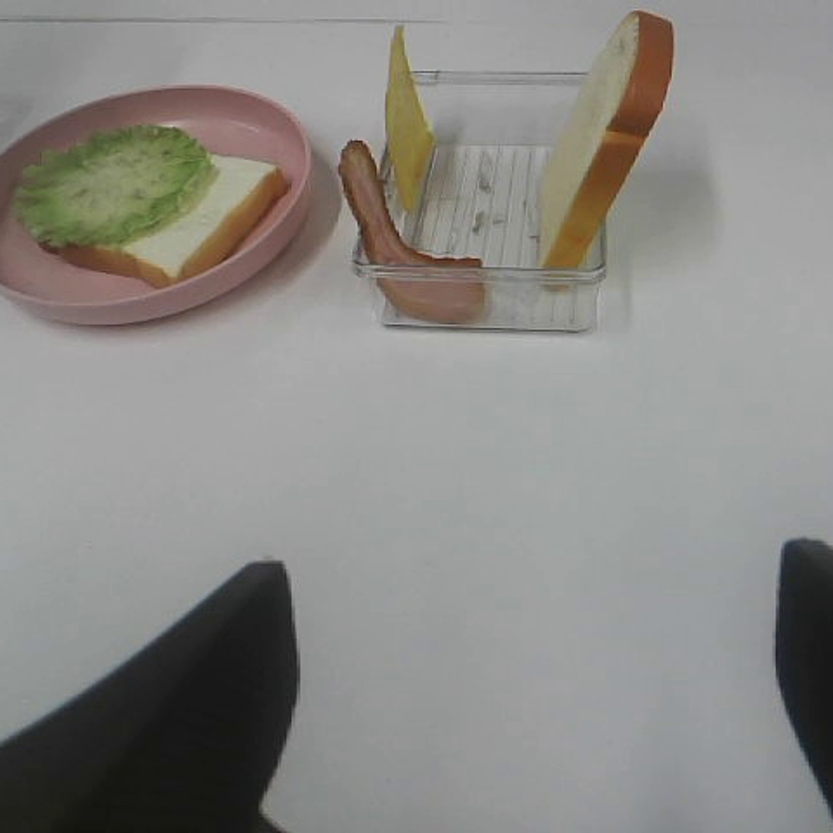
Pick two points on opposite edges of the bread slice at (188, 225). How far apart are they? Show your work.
True size ≈ 11.4 cm
Opposite edges: (113, 272), (278, 170)
Size in the image = √((278 − 113)² + (272 − 170)²) = 194 px
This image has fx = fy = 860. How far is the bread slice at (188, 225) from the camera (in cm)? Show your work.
Depth = focal length × true size ÷ size in the image = 860 × 11.4 ÷ 194 = 50.5 cm
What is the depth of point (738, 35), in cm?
66.3
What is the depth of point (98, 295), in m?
0.500
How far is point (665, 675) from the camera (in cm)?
35.3
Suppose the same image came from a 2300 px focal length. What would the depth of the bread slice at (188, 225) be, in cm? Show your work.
Depth = focal length × true size ÷ size in the image = 2300 × 11.4 ÷ 194 = 135.2 cm
